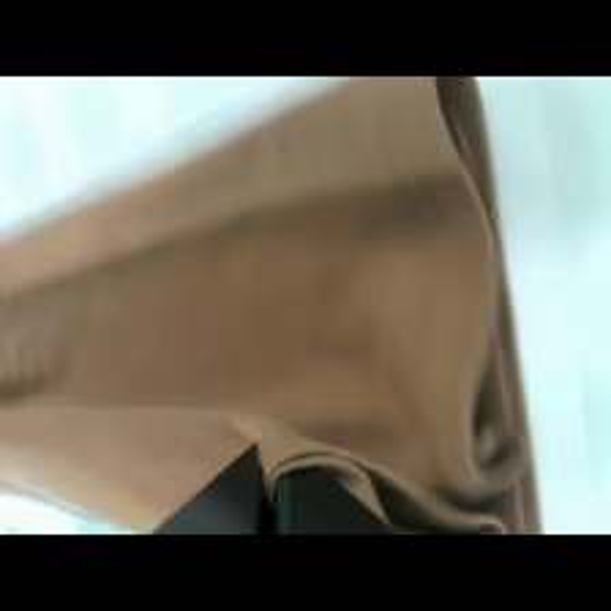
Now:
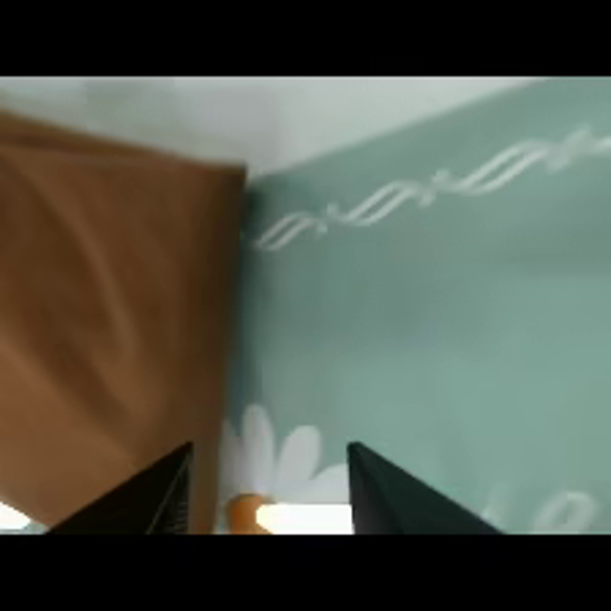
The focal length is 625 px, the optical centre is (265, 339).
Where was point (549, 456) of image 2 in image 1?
out of view
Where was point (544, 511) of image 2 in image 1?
out of view
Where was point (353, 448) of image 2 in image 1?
on the gripper
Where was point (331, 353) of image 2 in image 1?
out of view
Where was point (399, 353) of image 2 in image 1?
out of view
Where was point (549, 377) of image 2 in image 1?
out of view
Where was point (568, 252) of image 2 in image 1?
out of view
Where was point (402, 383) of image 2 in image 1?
out of view
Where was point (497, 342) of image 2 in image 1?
out of view
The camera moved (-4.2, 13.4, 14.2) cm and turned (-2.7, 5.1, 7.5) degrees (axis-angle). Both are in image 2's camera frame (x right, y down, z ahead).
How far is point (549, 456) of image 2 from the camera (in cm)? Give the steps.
Same point in image 1: out of view, so can't triangulate
Estimated depth: about 18.1 cm
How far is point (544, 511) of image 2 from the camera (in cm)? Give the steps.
Same point in image 1: out of view, so can't triangulate
Estimated depth: about 18.8 cm
